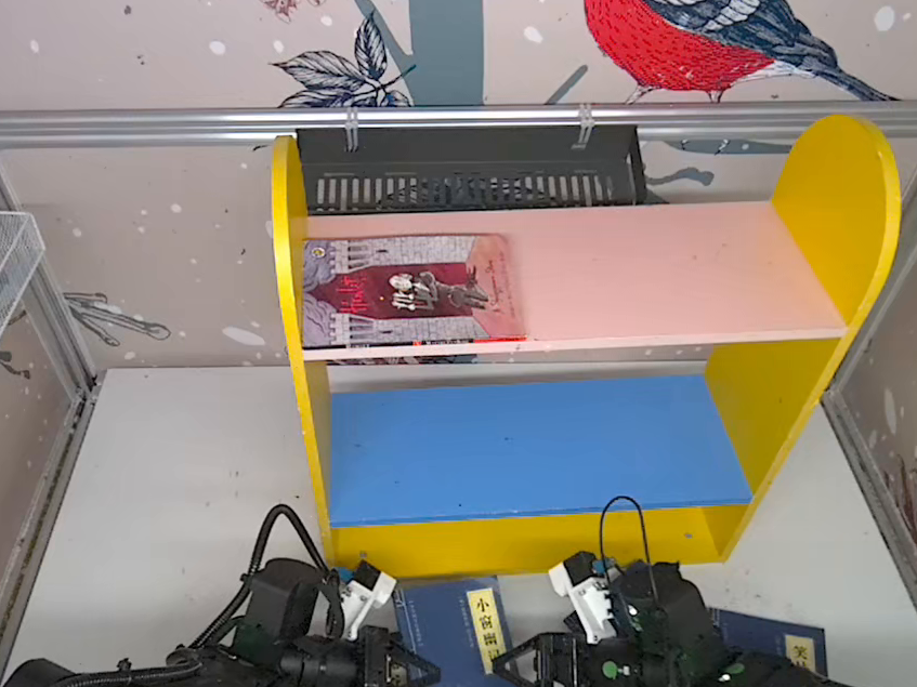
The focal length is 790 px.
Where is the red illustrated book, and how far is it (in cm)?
(361, 291), 71.9 cm
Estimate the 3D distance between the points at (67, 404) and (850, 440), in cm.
122.1
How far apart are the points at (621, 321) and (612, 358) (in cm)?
56.5
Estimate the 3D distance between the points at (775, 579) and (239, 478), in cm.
72.1
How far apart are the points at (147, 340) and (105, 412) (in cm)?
12.9
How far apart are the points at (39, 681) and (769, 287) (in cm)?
68.8
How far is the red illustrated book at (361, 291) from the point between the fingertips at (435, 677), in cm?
41.2
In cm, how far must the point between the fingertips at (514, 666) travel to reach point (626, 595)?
19.0
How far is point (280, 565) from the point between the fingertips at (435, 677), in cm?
21.3
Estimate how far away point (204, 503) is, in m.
1.08
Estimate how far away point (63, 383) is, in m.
1.24
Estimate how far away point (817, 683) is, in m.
0.60
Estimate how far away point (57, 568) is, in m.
1.02
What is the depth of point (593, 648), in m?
0.77
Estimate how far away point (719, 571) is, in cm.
100.3
